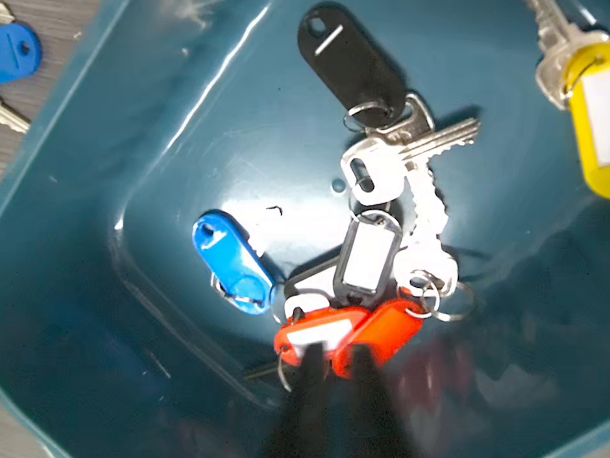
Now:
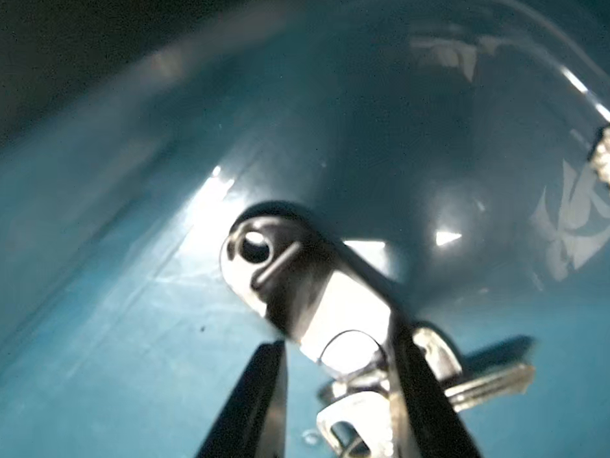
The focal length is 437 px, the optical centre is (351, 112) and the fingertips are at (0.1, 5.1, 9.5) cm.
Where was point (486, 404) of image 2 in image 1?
[449, 151]
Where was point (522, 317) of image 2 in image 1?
[472, 95]
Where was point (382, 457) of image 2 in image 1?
[382, 192]
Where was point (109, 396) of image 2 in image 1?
[220, 143]
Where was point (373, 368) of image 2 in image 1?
[383, 124]
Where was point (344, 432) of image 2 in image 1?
[357, 168]
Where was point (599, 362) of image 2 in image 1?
[523, 134]
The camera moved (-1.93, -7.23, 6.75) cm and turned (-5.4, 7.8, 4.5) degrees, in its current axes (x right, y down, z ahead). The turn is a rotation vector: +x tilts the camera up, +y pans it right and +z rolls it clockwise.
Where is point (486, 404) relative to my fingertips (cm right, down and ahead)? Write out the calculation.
Match in image 1: (449, 151)
Lens distortion: small
Corrected for the turn = (449, 151) rotated by (5.4, -7.8, -4.5) degrees = (389, 104)
Disparity in y = 104 - 404 = -300 px
Pixels from centre = 104 - 112 = -8 px
Depth = (focal length * move down - pixels from centre * move ahead) / disparity = (437 * (-7.23) - (-8) * 6.75) / (-300) = (-3159.51 - (-54)) / (-300) = -3105.51 / (-300) = 10.4 cm
Right of the camera ~ 3.2 cm
Down from the camera ~ 6.5 cm
From the fingertips = (right, down, depth) - fingertips = (3.2, 6.5, 10.4) - (0.1, 5.1, 9.5) = (3.1, 1.4, 0.9) cm
Would closing now pinch that exact spot? maybe
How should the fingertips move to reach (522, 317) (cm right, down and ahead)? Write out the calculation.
Match in image 1: (472, 95)
Lens distortion: small
Corrected for the turn = (472, 95) rotated by (5.4, -7.8, -4.5) degrees = (407, 47)
Disparity in y = 47 - 317 = -270 px
Pixels from centre = 47 - 112 = -65 px
Depth = (focal length * move down - pixels from centre * move ahead) / disparity = (437 * (-7.23) - (-65) * 6.75) / (-270) = (-3159.51 - (-438.75)) / (-270) = -2720.76 / (-270) = 10.1 cm
Right of the camera ~ 3.9 cm
Down from the camera ~ 4.4 cm
From the fingertips = (right, down, depth) - fingertips = (3.9, 4.4, 10.1) - (0.1, 5.1, 9.5) = (3.8, -0.7, 0.6) cm
Would closing now pinch that exact spot? maybe
